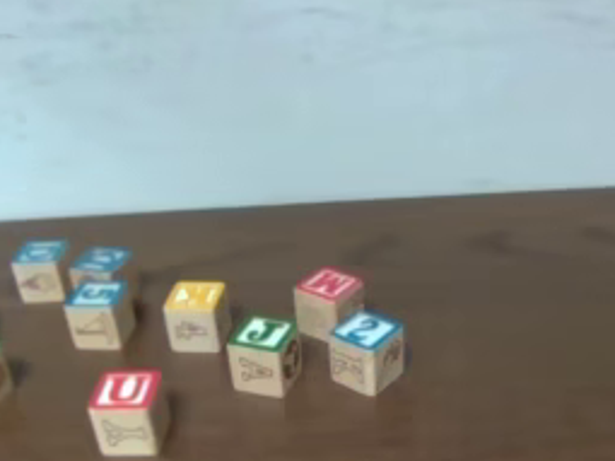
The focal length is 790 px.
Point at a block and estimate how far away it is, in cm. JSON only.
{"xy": [129, 404], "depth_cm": 37.5}
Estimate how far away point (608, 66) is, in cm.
55.9
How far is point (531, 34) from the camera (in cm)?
54.7
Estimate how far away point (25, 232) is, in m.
0.61
